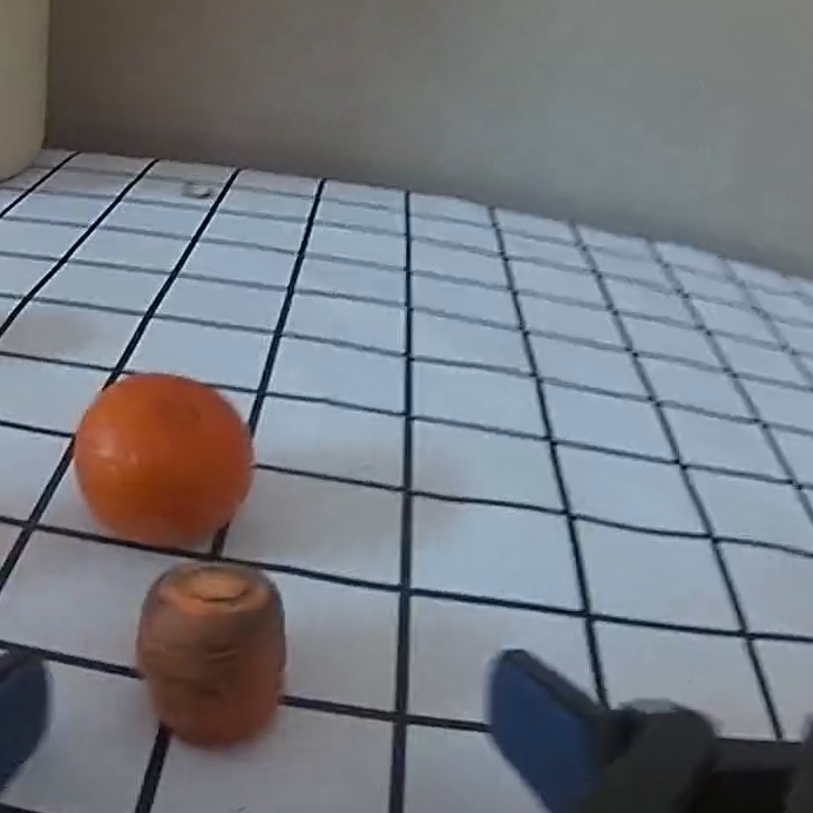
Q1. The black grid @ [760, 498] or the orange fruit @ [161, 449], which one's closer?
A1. orange fruit

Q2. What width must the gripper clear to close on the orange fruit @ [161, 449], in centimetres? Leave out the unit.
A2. 4.2

